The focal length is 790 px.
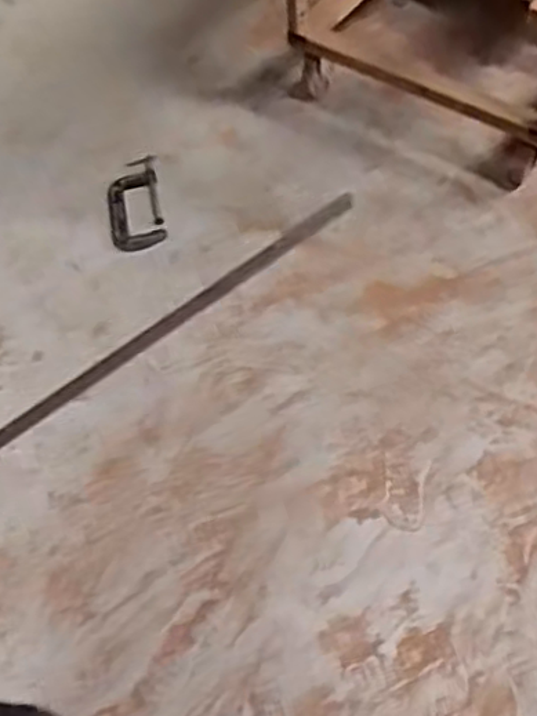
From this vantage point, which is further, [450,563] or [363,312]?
[363,312]

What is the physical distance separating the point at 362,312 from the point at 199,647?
0.80m

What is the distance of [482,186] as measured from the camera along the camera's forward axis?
6.337 feet

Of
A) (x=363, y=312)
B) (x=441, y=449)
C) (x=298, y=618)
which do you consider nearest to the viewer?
(x=298, y=618)

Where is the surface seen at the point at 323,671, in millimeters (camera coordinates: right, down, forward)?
(94, 539, 1297)

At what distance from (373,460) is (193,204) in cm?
73.8

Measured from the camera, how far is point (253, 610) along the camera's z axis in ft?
4.47

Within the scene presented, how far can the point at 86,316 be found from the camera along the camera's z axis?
1.72 metres

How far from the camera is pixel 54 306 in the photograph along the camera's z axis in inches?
68.09

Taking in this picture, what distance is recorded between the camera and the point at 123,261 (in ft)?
5.88

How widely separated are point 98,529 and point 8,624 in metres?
0.22

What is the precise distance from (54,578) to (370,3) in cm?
165.8

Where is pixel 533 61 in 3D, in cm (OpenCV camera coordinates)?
(71.7, -78.2, 216.7)

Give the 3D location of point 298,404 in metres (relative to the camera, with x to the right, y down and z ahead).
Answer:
(0.066, 0.102, 1.614)

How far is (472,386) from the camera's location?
163.1 centimetres

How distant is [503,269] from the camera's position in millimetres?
1820

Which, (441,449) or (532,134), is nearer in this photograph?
(441,449)

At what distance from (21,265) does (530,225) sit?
1.15 m

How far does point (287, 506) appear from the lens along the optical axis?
148.7 cm

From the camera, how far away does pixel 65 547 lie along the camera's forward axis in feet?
4.75

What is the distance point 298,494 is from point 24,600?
52.0 centimetres

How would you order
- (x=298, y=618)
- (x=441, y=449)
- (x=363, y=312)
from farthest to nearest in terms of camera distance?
(x=363, y=312)
(x=441, y=449)
(x=298, y=618)
